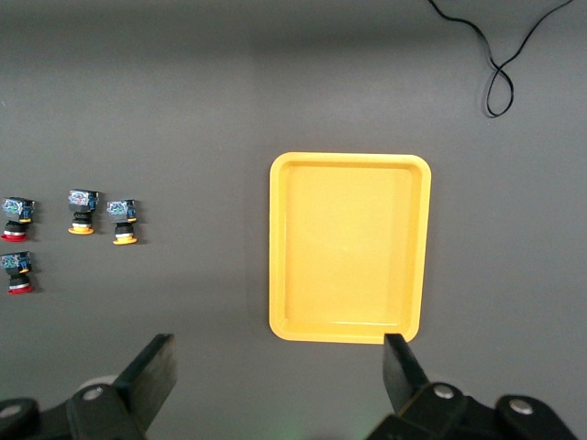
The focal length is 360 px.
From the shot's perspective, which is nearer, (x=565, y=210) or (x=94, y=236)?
(x=565, y=210)

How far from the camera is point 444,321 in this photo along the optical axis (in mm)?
647

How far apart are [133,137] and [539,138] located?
69.5 centimetres

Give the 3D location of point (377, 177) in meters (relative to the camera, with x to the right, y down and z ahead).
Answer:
(0.140, -0.076, 0.609)

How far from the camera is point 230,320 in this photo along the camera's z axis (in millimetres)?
673

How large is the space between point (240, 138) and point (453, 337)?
0.53 meters

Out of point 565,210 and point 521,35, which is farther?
point 565,210

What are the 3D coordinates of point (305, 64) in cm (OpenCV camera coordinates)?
(1.6, -26.1, 58.8)

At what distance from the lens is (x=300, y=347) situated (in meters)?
0.67

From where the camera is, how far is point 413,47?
0.57 m

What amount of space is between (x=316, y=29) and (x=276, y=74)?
0.10 meters

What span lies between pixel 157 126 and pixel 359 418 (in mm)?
668

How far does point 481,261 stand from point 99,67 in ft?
2.46

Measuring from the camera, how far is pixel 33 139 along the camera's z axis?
638 millimetres

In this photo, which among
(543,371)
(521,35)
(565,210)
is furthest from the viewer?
(543,371)

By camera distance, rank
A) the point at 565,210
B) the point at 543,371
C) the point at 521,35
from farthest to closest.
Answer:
the point at 543,371 > the point at 565,210 > the point at 521,35

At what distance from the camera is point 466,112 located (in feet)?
1.92

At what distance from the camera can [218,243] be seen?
0.65 metres

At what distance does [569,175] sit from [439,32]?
0.32 meters

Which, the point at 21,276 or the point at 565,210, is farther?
the point at 21,276

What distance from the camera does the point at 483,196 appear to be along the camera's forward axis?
1.985ft

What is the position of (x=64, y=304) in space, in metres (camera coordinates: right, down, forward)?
(-0.454, 0.164, 0.690)

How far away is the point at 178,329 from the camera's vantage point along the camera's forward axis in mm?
683
